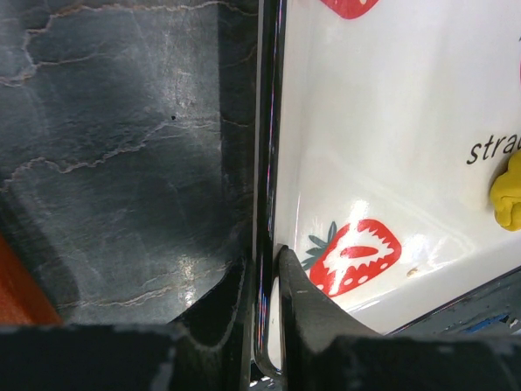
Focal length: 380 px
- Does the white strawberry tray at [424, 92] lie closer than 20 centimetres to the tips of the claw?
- Yes.
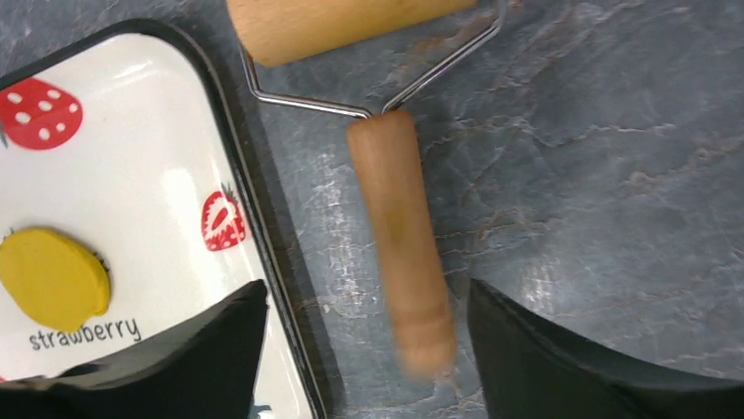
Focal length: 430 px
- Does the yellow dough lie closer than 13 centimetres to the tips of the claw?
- No.
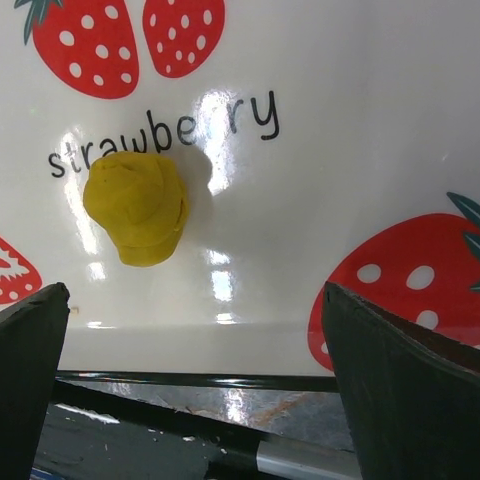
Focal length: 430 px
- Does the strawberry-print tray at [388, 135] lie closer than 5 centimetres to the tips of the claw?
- No.
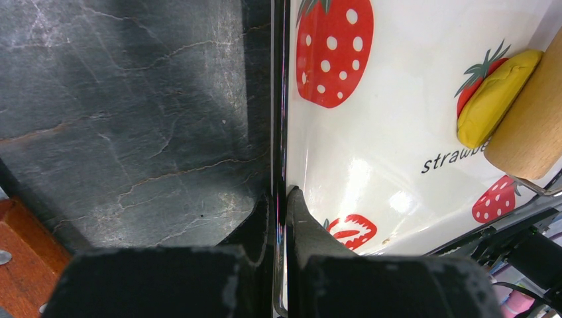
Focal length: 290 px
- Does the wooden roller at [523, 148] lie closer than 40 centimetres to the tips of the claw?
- Yes.
